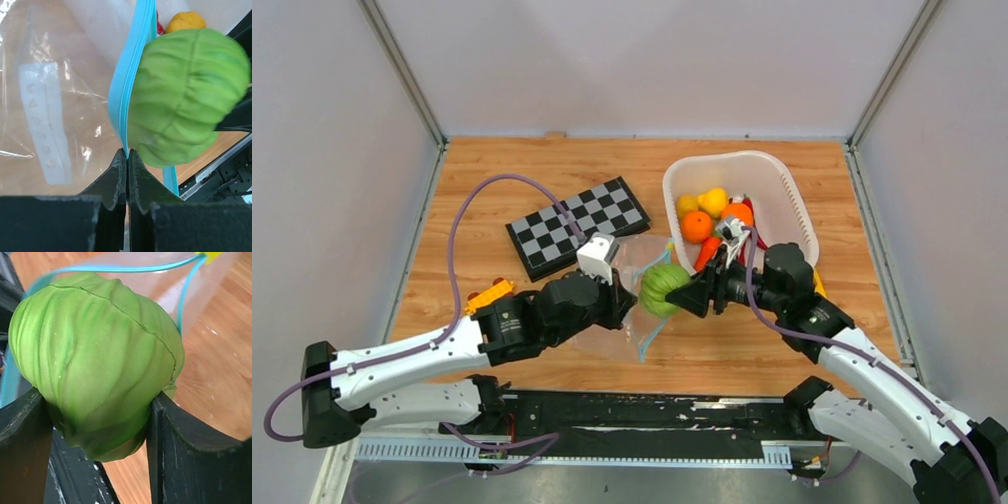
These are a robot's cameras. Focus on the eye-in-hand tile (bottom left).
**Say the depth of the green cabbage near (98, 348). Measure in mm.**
about 106 millimetres

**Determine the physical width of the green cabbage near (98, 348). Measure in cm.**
about 6.4 centimetres

